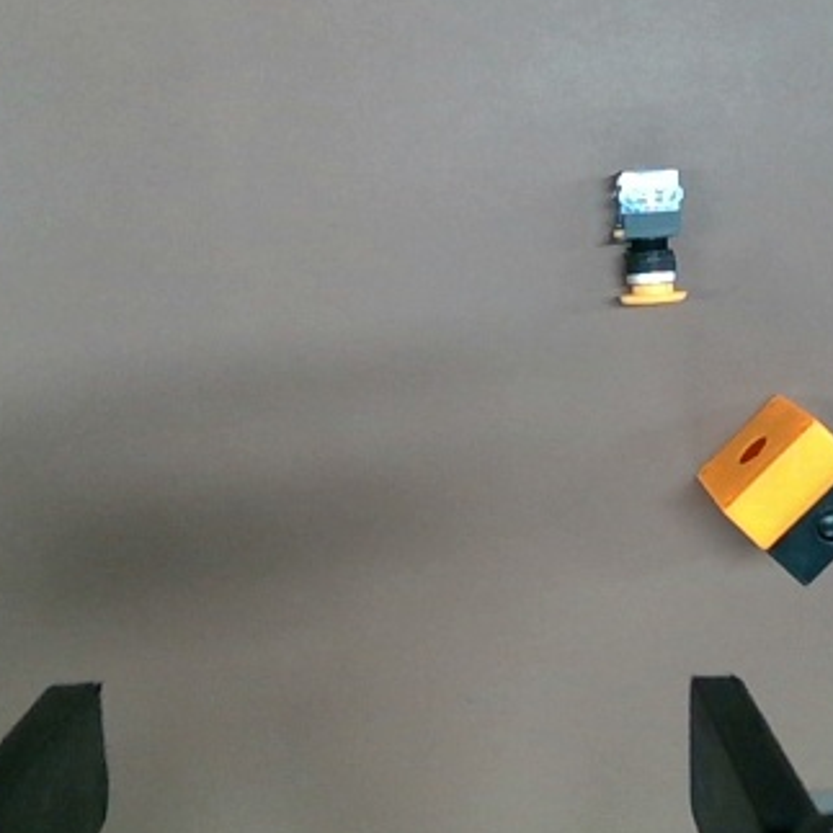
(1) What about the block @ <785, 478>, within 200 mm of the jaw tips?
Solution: Nope.
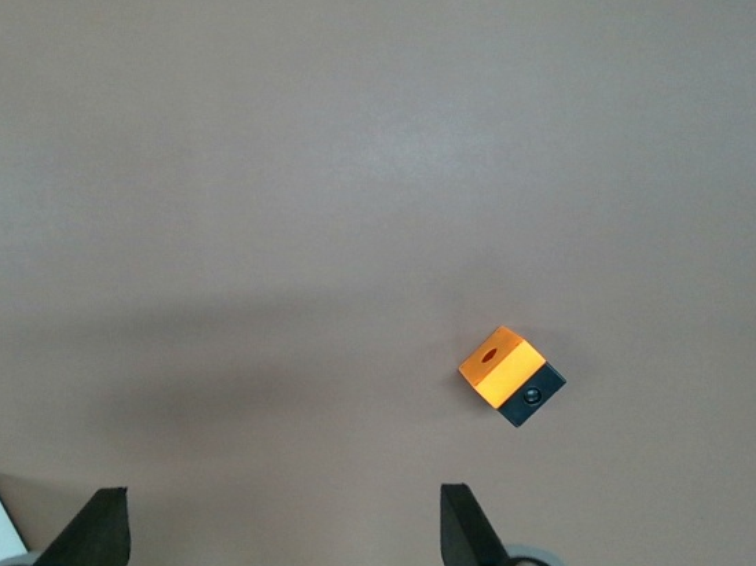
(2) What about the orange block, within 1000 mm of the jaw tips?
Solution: Yep.
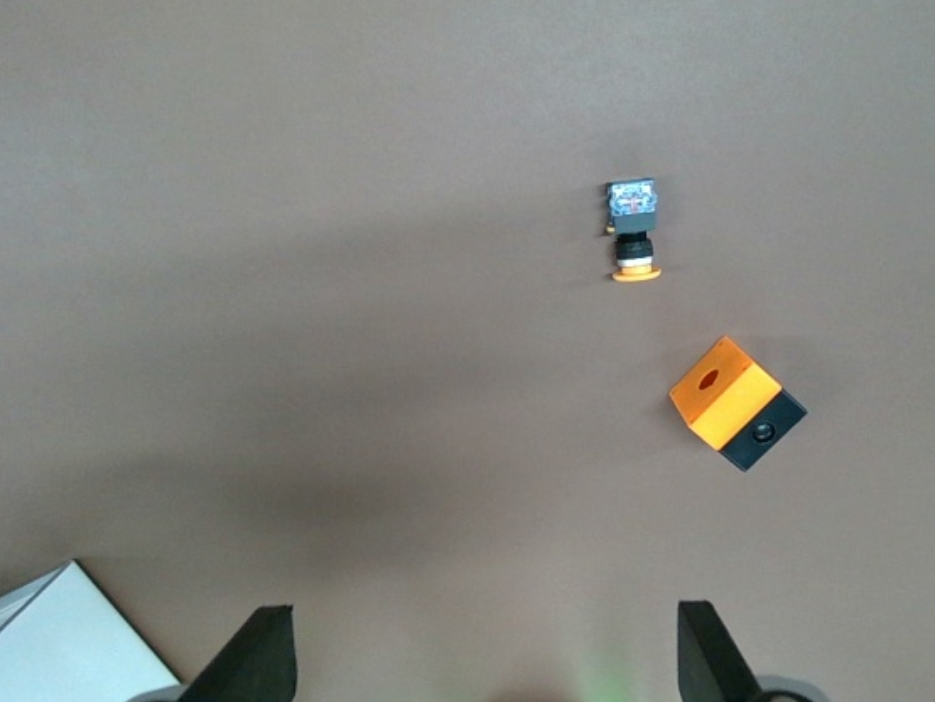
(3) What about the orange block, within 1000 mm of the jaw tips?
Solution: Yep.
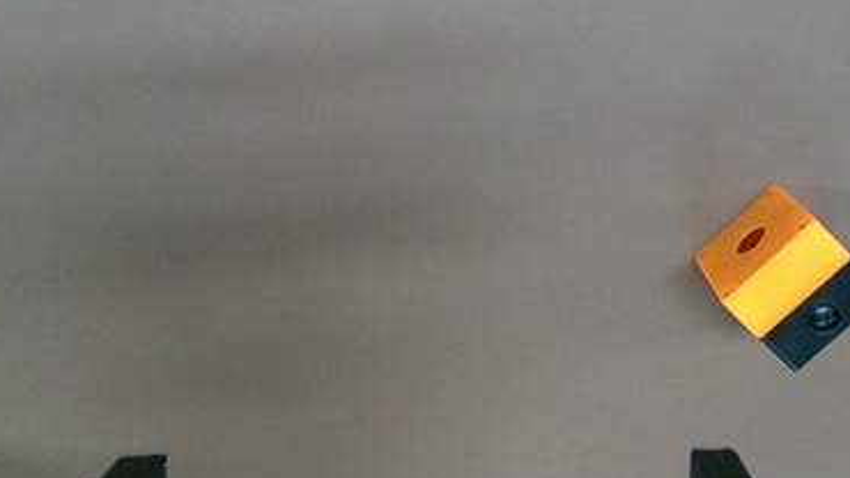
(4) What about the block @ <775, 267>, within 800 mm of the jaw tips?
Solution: Yep.
